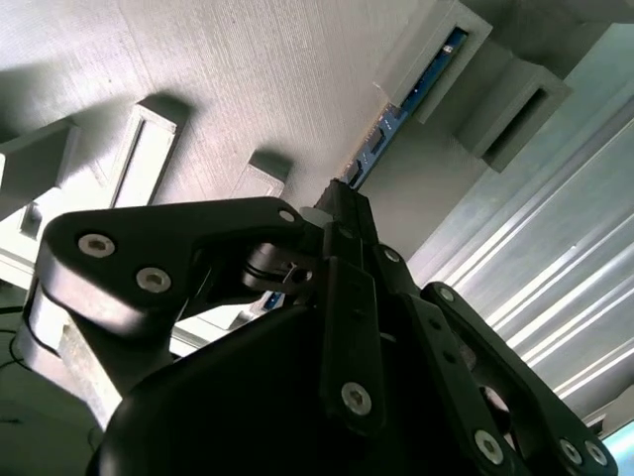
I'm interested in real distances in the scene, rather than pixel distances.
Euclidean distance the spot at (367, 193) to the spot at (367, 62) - 5.5 cm.
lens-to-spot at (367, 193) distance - 17.6 cm.
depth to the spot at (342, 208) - 13.5 cm.
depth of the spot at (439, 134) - 16.1 cm.
